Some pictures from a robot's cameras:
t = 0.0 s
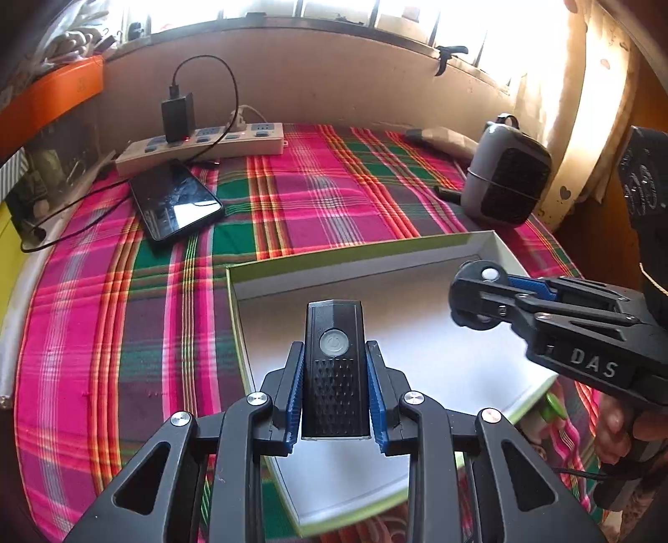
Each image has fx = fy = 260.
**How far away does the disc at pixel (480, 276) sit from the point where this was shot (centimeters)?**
I'd estimate 14.3 centimetres.

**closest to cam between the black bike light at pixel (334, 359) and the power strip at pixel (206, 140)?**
Should be the black bike light.

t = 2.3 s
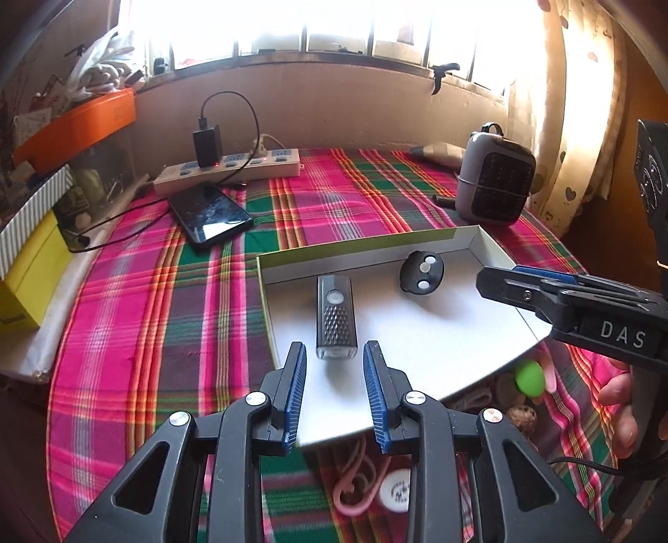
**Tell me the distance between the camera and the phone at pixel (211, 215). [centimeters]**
Close to 28.6 centimetres.

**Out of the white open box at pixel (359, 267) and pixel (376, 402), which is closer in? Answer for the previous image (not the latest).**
Pixel (376, 402), I think.

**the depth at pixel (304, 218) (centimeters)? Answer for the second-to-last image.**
That's 23.6 centimetres.

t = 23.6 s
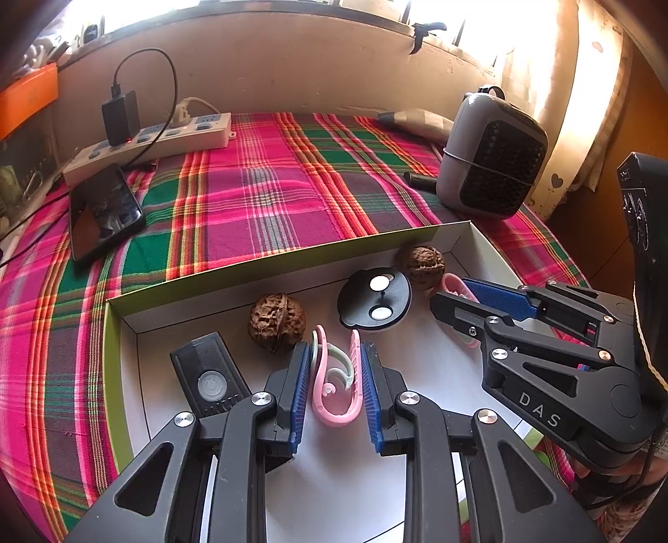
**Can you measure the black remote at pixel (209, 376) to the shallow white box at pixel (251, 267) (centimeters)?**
About 5.5 centimetres, straight-line.

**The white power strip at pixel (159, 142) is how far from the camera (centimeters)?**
It's roughly 21.8 centimetres from the lens.

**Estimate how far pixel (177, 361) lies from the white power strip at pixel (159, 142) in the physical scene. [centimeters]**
Best guess: 27.4 centimetres.

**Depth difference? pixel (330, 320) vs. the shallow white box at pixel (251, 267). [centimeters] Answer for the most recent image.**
It's 2.3 centimetres farther away.

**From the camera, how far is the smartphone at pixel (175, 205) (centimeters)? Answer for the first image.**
It's roughly 21.2 centimetres from the lens.

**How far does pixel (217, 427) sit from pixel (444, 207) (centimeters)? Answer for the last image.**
About 27.1 centimetres apart.

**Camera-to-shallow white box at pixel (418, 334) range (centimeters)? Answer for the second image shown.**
The depth is 20.0 centimetres.

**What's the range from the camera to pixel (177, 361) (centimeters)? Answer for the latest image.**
9.4 centimetres from the camera.

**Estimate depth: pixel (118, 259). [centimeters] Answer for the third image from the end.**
It's 17.2 centimetres away.

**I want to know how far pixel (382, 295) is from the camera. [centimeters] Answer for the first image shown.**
Close to 19.2 centimetres.

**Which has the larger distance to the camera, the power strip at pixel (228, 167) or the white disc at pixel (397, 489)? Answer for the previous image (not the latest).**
The power strip is farther.

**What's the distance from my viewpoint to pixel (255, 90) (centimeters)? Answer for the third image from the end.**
Around 35.8 centimetres.

